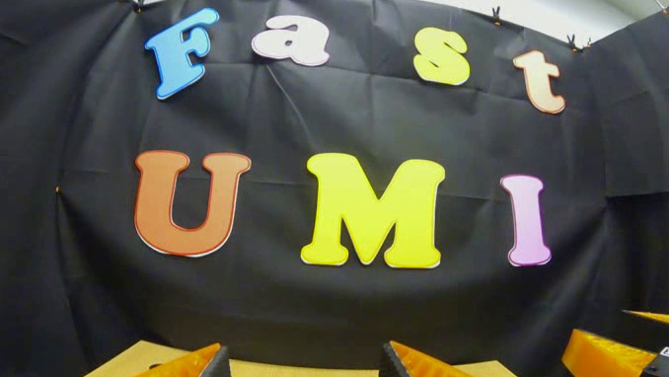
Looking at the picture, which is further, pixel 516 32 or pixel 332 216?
pixel 516 32

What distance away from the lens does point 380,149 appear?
2.770 ft

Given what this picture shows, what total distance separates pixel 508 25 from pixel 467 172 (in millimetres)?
759

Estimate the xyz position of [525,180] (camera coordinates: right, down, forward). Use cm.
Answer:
(59.1, -4.4, 85.2)

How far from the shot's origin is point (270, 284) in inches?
29.65

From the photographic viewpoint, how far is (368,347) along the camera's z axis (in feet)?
2.457

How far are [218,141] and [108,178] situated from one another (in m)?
0.361

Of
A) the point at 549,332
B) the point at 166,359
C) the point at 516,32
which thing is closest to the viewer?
the point at 166,359

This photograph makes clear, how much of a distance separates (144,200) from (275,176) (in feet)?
1.260

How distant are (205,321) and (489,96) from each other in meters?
1.146

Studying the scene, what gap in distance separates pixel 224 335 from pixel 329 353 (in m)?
0.294

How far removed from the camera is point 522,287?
78.6 centimetres

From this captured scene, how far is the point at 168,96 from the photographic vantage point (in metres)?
0.847

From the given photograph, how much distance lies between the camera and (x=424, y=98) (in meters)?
0.885

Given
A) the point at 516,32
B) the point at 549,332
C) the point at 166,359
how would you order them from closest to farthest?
the point at 166,359, the point at 549,332, the point at 516,32

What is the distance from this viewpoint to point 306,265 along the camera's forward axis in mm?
770

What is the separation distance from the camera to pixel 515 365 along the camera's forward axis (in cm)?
75.3

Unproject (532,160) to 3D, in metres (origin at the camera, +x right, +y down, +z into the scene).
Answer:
(0.629, -0.116, 0.862)

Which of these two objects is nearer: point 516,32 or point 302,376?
point 302,376

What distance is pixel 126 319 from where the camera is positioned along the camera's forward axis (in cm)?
72.8

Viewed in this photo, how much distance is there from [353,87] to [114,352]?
1.186m

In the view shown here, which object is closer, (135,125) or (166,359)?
(166,359)

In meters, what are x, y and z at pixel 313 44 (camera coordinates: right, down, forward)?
(-0.059, -0.516, 0.901)
